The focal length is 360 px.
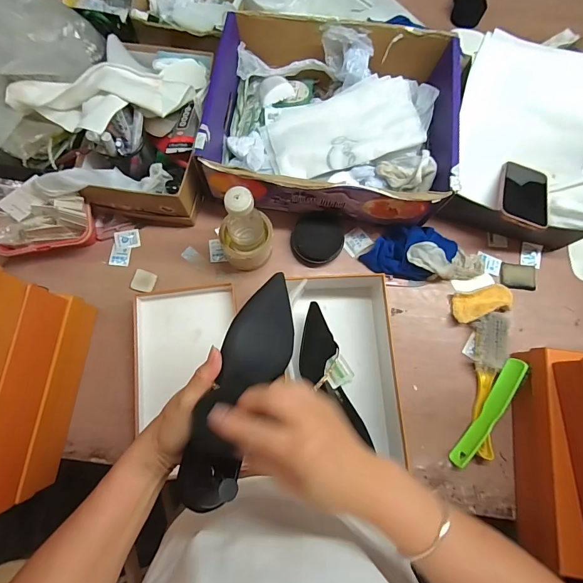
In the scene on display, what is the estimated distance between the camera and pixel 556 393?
1.762 ft

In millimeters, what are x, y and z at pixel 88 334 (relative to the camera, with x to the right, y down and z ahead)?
(-348, 73, 598)

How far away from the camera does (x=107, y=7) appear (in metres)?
0.689

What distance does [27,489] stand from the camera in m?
0.493

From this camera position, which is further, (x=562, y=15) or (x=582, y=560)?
(x=562, y=15)

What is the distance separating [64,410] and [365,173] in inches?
24.62

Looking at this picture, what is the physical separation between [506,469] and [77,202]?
0.824 metres

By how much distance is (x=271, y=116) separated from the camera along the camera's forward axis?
2.211 ft

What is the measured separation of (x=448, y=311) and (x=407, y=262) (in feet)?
0.381

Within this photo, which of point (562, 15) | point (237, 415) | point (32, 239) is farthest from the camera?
point (562, 15)

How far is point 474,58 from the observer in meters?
0.646

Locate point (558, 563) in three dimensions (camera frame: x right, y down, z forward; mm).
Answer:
(342, 349, 494)

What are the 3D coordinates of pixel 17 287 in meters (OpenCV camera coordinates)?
(-0.344, -0.006, 0.431)

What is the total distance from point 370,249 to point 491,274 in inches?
8.61

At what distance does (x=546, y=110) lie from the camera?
0.650 metres

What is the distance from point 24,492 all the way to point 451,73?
900 mm

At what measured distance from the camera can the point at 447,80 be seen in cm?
59.7

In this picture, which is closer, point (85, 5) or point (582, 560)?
point (582, 560)

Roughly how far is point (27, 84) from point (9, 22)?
98 mm

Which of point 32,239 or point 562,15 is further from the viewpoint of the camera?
point 562,15

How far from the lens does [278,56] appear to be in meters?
0.677

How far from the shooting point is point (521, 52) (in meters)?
0.630

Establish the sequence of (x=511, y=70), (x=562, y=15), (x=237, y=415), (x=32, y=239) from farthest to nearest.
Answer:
(x=562, y=15) > (x=511, y=70) > (x=32, y=239) > (x=237, y=415)
